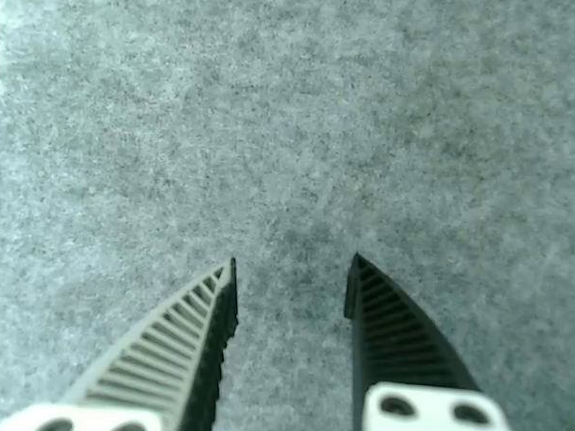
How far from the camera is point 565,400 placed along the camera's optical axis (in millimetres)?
159

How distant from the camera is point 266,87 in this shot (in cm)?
16.7

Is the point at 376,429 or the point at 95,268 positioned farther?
the point at 95,268

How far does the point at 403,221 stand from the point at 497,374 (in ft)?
0.213

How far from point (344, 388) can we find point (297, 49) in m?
0.129

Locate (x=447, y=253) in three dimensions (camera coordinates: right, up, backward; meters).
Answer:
(0.060, -0.014, -0.163)

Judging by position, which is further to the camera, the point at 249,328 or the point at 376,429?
the point at 249,328

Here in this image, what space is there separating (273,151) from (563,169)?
0.113m

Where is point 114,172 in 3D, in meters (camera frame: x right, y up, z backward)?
(-0.065, 0.016, -0.163)

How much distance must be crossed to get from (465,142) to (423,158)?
18 mm

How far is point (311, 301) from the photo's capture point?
0.160 m

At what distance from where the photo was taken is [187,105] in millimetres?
165

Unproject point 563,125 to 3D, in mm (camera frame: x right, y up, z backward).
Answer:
(108, 35, -170)

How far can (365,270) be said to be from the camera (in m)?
0.122

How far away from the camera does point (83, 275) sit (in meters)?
0.158

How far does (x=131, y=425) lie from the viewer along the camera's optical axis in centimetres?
7.2

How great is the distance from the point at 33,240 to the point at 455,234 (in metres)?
0.157

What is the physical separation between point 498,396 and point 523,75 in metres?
0.123

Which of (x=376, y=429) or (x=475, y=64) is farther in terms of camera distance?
(x=475, y=64)

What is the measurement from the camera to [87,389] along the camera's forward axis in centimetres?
8.3

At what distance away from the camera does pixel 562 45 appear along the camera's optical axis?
0.174 metres
